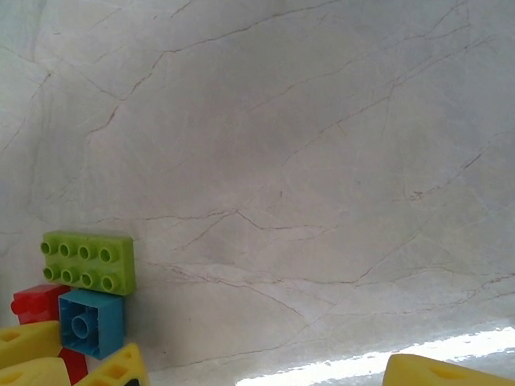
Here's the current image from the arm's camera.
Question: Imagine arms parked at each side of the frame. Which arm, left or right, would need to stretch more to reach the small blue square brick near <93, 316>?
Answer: Right.

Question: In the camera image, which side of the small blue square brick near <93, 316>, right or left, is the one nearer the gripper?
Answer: Right.

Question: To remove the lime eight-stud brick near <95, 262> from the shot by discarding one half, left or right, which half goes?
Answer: Left.

